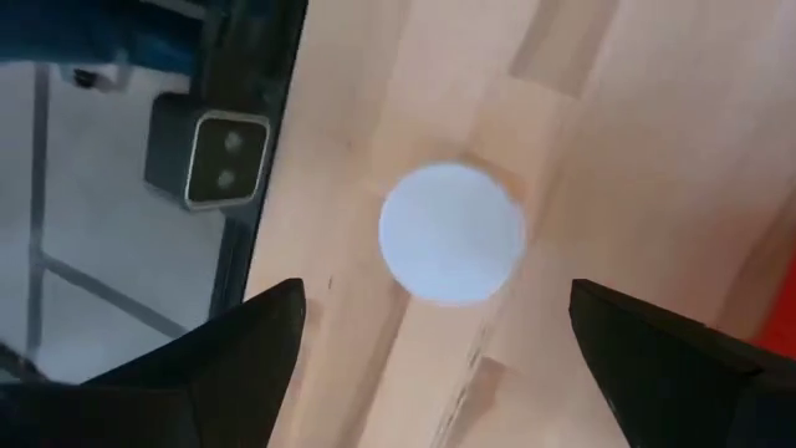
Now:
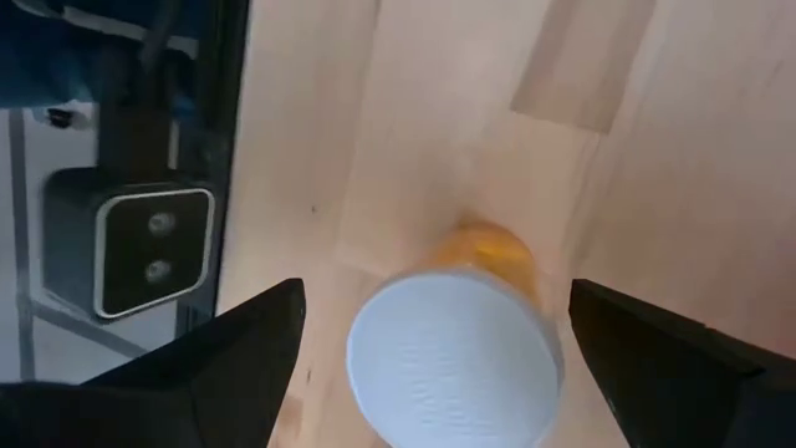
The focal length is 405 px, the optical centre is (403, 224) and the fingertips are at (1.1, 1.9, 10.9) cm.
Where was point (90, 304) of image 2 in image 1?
[181, 191]
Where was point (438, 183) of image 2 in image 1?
[447, 128]
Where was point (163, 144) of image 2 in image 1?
[238, 83]
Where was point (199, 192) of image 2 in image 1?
[260, 124]
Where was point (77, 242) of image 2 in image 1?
[176, 145]
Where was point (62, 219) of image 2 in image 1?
[165, 130]
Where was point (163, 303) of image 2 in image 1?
[226, 206]
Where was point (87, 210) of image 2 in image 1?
[190, 120]
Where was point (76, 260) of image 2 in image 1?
[173, 159]
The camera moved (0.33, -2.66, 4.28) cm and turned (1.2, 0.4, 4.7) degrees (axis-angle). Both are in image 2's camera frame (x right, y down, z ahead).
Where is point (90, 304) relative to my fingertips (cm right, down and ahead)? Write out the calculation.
Same point in image 1: (181, 191)
Lens distortion: small
With the camera's turn undone = (181, 191) rotated by (-1.2, -0.4, -4.7) degrees = (176, 218)
Disparity in x = 176 - 90 = 86 px
Pixels from centre = 176 - 403 = -227 px
Depth = (focal length * move right - pixels from centre * move ahead) / disparity = (405 * 0.33 - (-227) * 4.28) / 86 = (133.65 - (-971.56)) / 86 = 1105.21 / 86 = 12.9 cm
Right of the camera = (x - centre x) * depth / focal length = (90 - 403) * 12.9 / 405 = -10.0 cm
Down from the camera = (y - centre y) * depth / focal length = (304 - 224) * 12.9 / 405 = 2.5 cm
From the fingertips = (right, down, depth) - fingertips = (-10.0, 2.5, 12.9) - (1.1, 1.9, 10.9) = (-11.1, 0.6, 2.0) cm
Is that point where the fingertips would close? no
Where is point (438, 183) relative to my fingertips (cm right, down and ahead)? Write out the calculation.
Same point in image 1: (447, 128)
Lens distortion: small
With the camera's turn undone = (447, 128) rotated by (-1.2, -0.4, -4.7) degrees = (436, 134)
Disparity in y = 134 - 183 = -49 px
Pixels from centre = 134 - 224 = -90 px
Depth = (focal length * move down - pixels from centre * move ahead) / disparity = (405 * (-2.66) - (-90) * 4.28) / (-49) = (-1077.3 - (-385.2)) / (-49) = -692.1 / (-49) = 14.1 cm
Right of the camera = (x - centre x) * depth / focal length = (438 - 403) * 14.1 / 405 = 1.2 cm
Down from the camera = (y - centre y) * depth / focal length = (183 - 224) * 14.1 / 405 = -1.4 cm
From the fingertips = (right, down, depth) - fingertips = (1.2, -1.4, 14.1) - (1.1, 1.9, 10.9) = (0.1, -3.3, 3.2) cm
Is that point where the fingertips would close? no
